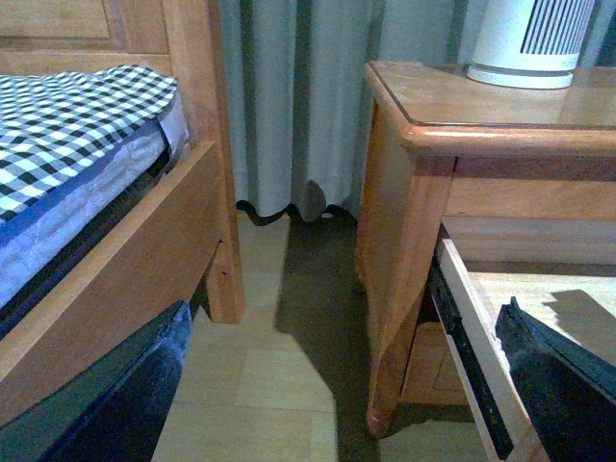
- What's the camera depth reading for pixel column 200, row 90 in inches?
- approximately 21.5 inches
- Please report the distance between the lens and pixel column 426, row 171. I need it in inches.
- approximately 13.8 inches
- Compute the depth difference, pixel column 432, row 233 minus pixel column 538, row 388. I need it in inches.
- approximately 11.9 inches
- Out of pixel column 196, row 80 and pixel column 432, row 126, which is closer in?
- pixel column 432, row 126
- Is pixel column 392, row 321 more than 40 inches from where the picture was taken?
- no
- Q: distance between pixel column 196, row 80 and pixel column 426, row 171 in inches?
- approximately 14.2 inches
